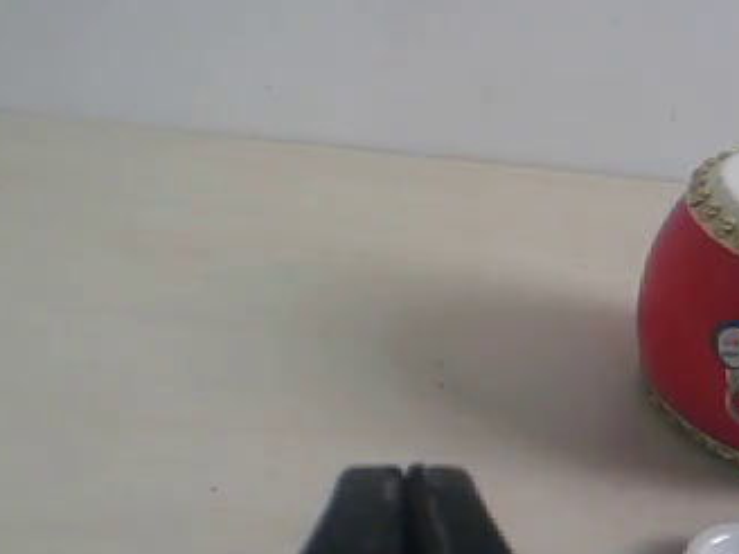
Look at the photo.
Between the point at (573,237) and the point at (79,347), the one more in the foreground is the point at (79,347).
The distance separating the point at (79,347) and the point at (631,282) is roughly 0.31 m.
Measured point to point, the point at (573,237) and the point at (125,401) are 0.31 m apart.
Between the point at (125,401) and the point at (631,282), the lens is nearest to the point at (125,401).
Comparing how far the point at (330,278) and the point at (668,23) are from the camera, the nearer is the point at (330,278).
The distance of the point at (668,23) from the point at (345,120) is about 0.21 m.
From the viewpoint of this photo, the point at (345,120) is 0.72 m away.
